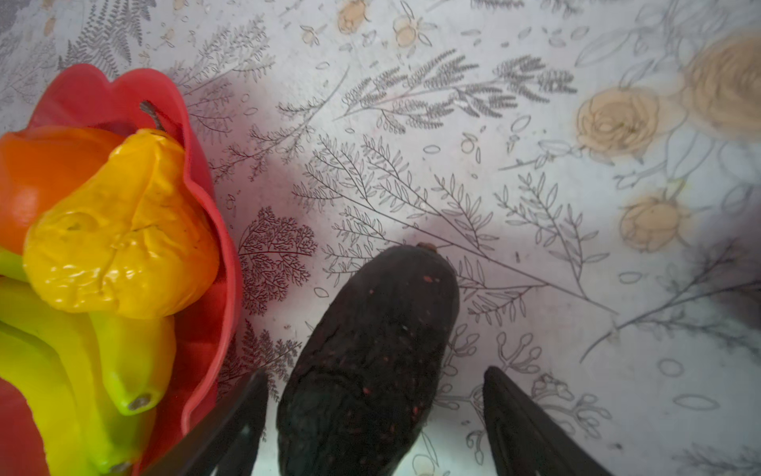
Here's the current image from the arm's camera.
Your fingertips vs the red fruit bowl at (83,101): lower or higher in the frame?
Lower.
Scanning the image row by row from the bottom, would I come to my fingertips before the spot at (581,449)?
No.
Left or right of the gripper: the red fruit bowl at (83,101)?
Left.
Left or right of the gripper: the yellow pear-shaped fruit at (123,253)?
Left.
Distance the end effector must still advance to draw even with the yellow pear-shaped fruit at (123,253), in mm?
31 millimetres.
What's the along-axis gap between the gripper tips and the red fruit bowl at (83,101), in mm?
122 millimetres.
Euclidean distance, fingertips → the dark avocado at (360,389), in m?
0.018 metres.
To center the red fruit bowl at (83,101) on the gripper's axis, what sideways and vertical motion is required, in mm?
179 millimetres left; 80 millimetres up.
